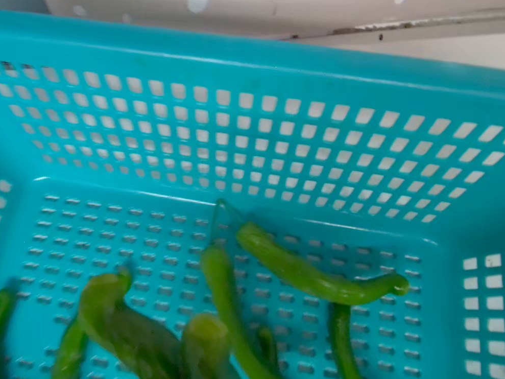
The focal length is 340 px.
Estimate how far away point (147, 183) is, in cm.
22.9
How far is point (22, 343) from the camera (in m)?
0.212
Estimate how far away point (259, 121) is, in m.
0.169
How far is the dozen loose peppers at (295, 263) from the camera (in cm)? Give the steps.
Actual span ≈ 8.6 cm
Endpoints: (241, 244), (384, 295)
Apparent span = √((384 - 241)² + (295 - 244)²) = 152 px
Depth = focal length × actual span / apparent span = 340 × 8.6 / 152 = 19.2 cm
